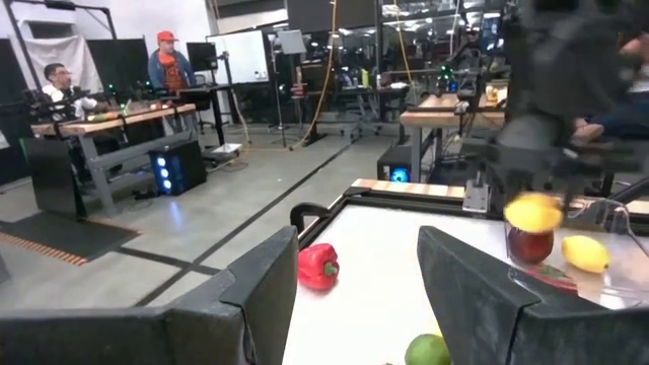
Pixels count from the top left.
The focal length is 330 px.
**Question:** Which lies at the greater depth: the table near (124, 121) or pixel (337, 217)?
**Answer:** The table near (124, 121).

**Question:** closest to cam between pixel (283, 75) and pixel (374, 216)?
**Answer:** Pixel (374, 216).

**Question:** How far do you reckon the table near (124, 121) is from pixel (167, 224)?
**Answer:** 0.99 m.

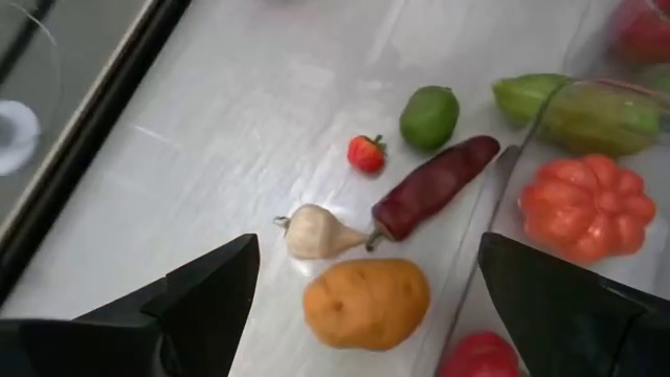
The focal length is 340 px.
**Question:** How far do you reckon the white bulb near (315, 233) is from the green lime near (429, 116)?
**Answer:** 0.13 m.

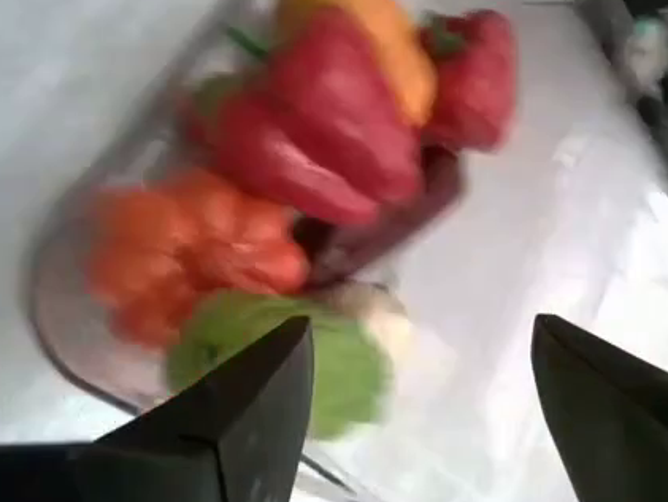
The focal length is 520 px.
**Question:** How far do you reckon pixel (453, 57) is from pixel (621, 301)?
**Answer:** 0.30 m.

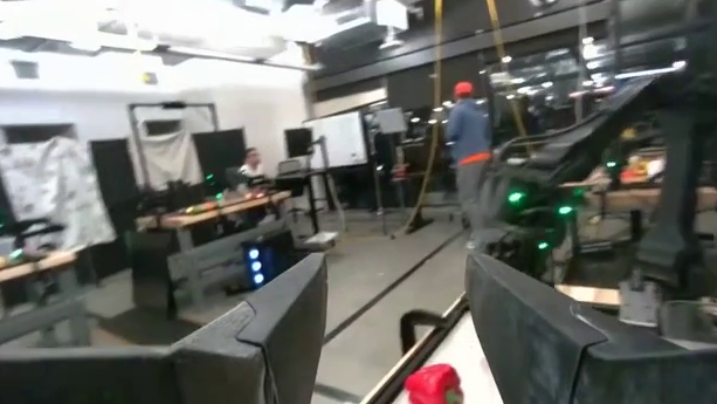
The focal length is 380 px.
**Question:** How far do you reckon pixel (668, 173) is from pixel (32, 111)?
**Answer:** 4.89 m.

